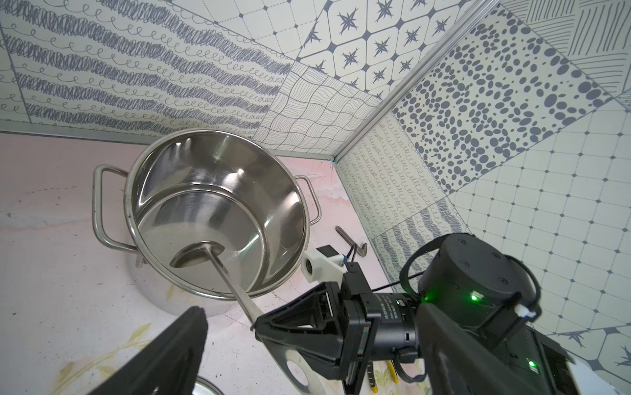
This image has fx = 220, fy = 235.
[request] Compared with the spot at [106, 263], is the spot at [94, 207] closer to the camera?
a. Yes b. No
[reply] a
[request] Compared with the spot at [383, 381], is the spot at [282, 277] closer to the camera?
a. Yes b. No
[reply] a
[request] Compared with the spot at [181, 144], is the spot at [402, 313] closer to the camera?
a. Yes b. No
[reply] a
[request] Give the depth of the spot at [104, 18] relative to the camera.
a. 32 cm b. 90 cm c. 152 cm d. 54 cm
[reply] a
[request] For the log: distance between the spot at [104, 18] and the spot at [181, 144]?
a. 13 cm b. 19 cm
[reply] b
